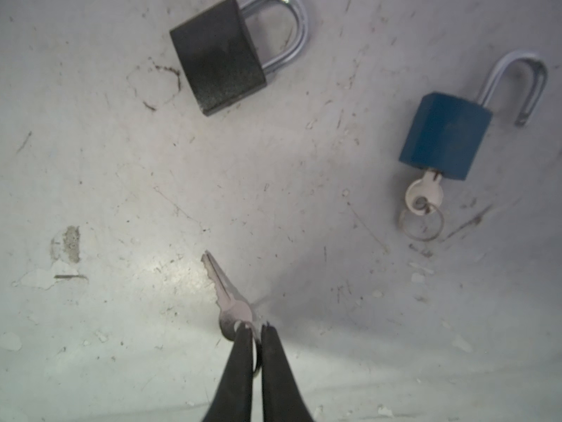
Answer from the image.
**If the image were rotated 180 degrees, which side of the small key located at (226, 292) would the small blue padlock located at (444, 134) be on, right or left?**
left

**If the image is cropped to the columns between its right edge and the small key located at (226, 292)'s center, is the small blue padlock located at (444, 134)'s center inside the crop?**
yes

